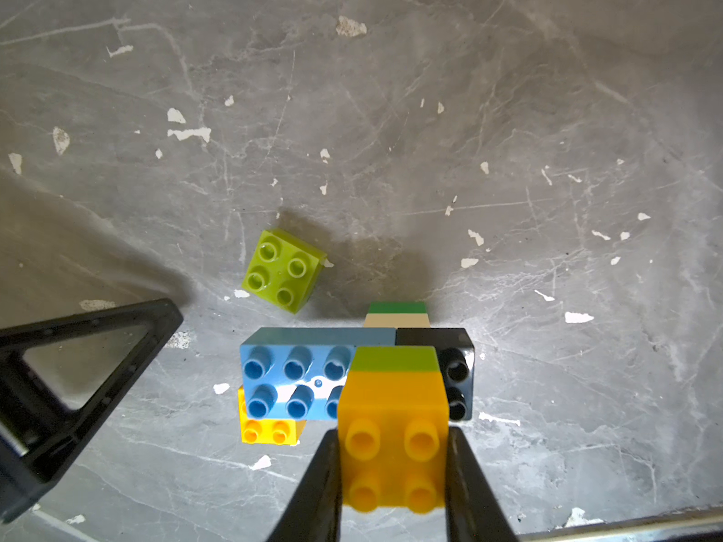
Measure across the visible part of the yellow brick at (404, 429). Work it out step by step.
Actual size ≈ 3.0 cm
Edge pixels: (338, 429), (448, 429)
Size in the image = 448 − 338 = 110 px
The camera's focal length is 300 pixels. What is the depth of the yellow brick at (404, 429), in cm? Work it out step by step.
Depth = focal length × actual size ÷ size in the image = 300 × 3.0 ÷ 110 = 8.2 cm
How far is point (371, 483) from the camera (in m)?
0.08
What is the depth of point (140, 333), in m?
0.17
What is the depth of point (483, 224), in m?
0.16
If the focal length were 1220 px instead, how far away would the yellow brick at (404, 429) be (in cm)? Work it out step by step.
Depth = focal length × actual size ÷ size in the image = 1220 × 3.0 ÷ 110 = 33.3 cm
